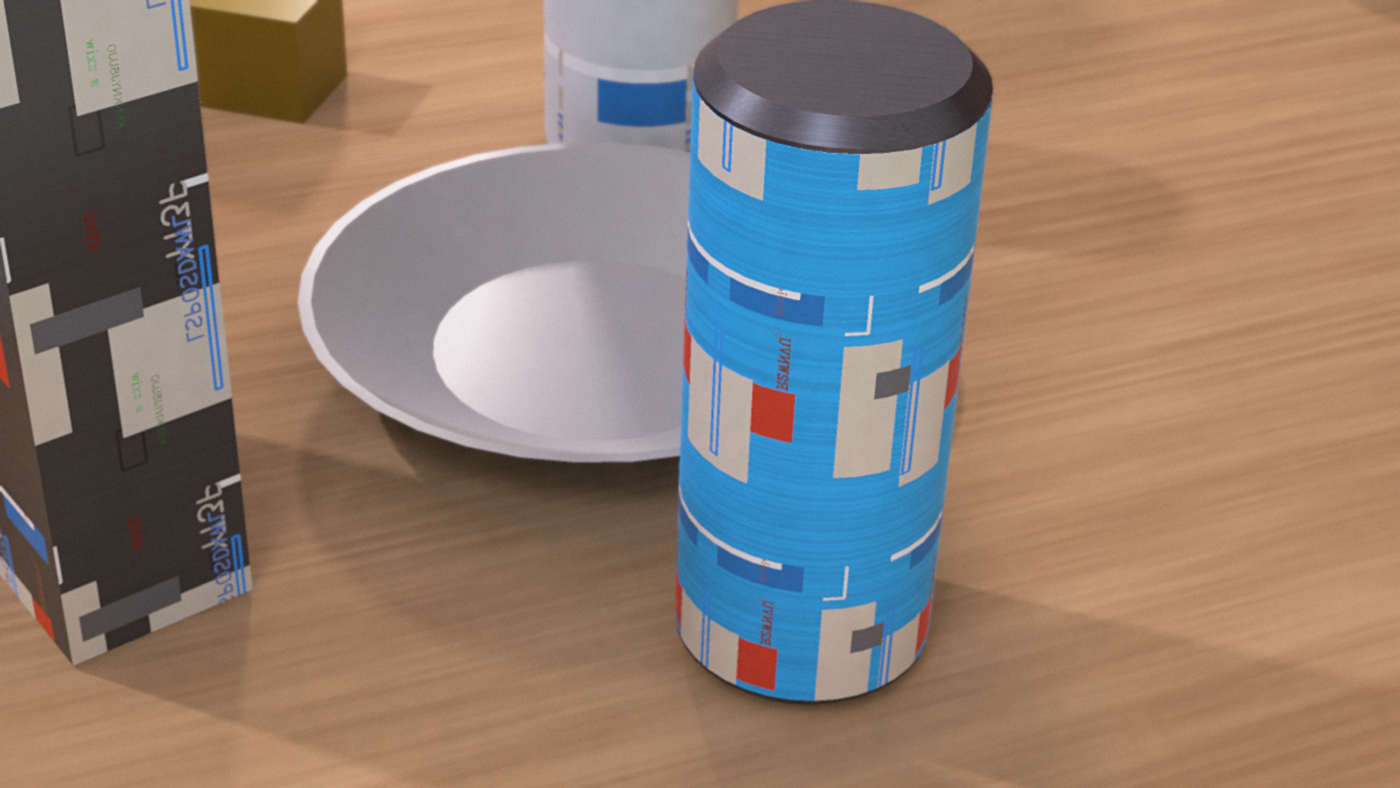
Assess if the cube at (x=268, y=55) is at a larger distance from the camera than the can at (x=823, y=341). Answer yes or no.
Yes
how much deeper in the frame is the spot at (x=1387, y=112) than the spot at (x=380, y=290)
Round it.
~0.12 m
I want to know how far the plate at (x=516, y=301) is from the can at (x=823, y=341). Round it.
~0.18 m
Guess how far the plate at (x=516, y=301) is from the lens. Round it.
~0.57 m
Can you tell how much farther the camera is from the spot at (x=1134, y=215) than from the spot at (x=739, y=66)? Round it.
~0.23 m
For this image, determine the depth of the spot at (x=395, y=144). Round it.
~0.64 m
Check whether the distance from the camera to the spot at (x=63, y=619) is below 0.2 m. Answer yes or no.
No
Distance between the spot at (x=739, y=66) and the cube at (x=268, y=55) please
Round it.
~0.28 m
